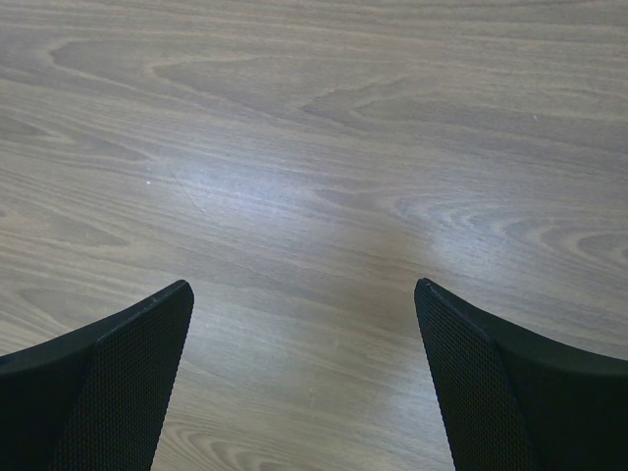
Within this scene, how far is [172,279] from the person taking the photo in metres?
0.307

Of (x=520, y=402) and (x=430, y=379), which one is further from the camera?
(x=430, y=379)

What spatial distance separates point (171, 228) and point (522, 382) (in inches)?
11.23

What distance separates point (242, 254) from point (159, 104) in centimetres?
14.3

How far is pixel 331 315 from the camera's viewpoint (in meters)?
0.279

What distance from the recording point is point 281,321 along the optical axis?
28.7cm

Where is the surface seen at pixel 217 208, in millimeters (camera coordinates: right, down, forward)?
(-77, -23, 300)

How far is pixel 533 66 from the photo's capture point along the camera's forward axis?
0.250 m

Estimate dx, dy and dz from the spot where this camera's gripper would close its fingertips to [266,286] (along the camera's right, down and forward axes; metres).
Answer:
(-0.032, 0.017, 0.141)

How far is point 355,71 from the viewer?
0.277m

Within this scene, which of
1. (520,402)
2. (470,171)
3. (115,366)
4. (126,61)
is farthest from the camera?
(126,61)

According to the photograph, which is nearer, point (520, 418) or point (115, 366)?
point (520, 418)

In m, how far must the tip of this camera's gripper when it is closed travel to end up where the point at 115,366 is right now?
0.071

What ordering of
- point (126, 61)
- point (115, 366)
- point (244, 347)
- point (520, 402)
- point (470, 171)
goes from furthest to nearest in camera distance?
point (126, 61) > point (244, 347) > point (470, 171) > point (115, 366) > point (520, 402)

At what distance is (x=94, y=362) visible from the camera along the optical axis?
0.278 ft

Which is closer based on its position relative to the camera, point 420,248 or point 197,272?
point 420,248

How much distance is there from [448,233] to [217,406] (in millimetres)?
217

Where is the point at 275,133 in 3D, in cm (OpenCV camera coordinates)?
(-3.1, -7.8, 29.0)

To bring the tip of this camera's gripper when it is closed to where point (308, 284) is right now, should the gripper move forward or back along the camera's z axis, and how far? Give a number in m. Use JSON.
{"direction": "forward", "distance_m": 0.134}

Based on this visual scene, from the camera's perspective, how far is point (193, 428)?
30.1 centimetres

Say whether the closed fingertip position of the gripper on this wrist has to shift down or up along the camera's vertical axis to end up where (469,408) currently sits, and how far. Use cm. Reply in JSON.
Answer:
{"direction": "down", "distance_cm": 2.4}

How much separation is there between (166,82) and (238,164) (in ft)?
0.312

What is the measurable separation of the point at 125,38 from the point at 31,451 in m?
0.345

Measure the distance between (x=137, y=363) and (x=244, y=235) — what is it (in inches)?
7.60

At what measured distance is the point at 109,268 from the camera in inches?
12.63

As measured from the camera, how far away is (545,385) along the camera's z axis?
65 mm

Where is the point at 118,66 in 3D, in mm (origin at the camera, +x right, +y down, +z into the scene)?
(-168, -145, 322)
